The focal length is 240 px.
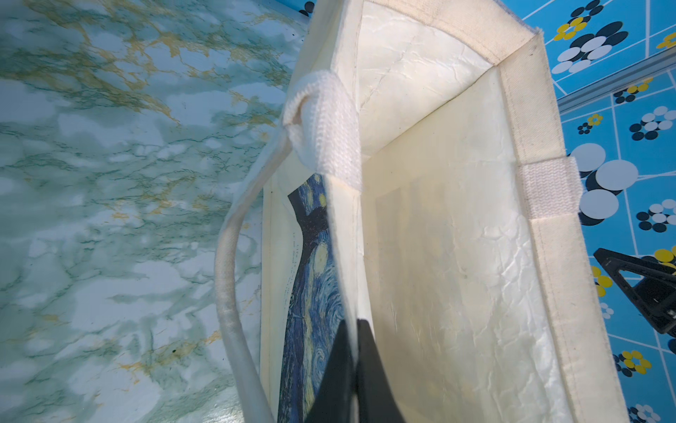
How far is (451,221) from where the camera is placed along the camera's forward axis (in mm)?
221

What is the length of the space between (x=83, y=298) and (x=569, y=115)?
1128mm

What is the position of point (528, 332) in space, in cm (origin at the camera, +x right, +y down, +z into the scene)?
(13.1, 9.2, 17.3)

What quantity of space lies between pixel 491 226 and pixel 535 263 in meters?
0.037

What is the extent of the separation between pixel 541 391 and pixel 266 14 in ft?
1.767

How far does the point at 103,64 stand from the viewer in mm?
266

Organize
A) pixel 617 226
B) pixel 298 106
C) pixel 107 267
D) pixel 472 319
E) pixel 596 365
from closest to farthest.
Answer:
pixel 298 106
pixel 596 365
pixel 472 319
pixel 107 267
pixel 617 226

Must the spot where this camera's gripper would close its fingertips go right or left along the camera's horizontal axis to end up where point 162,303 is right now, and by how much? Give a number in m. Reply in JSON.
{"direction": "left", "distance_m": 0.202}

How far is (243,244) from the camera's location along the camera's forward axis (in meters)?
0.304

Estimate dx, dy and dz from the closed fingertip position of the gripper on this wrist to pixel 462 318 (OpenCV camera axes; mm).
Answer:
(103, 51, 120)

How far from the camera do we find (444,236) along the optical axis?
228 millimetres

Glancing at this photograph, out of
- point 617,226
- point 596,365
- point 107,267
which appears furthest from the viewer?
point 617,226

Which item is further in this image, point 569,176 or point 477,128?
point 477,128

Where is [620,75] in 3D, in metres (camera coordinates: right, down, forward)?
(0.727, -0.308, 0.630)

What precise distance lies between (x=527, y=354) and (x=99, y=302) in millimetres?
378

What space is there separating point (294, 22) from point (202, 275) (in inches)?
15.91

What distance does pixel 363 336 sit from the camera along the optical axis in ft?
0.268

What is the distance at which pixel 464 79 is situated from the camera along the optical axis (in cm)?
18.6

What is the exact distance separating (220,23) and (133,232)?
0.293 m

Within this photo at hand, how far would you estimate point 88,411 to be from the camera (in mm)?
214

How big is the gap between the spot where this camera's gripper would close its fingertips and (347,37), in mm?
114

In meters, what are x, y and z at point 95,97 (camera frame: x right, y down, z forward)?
(-0.277, -0.103, 0.257)

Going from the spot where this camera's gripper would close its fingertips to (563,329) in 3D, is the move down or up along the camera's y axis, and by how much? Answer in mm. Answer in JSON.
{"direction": "down", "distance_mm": 33}

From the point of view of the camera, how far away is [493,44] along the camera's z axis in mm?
161

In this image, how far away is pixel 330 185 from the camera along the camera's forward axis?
79mm

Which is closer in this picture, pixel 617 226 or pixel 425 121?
pixel 425 121
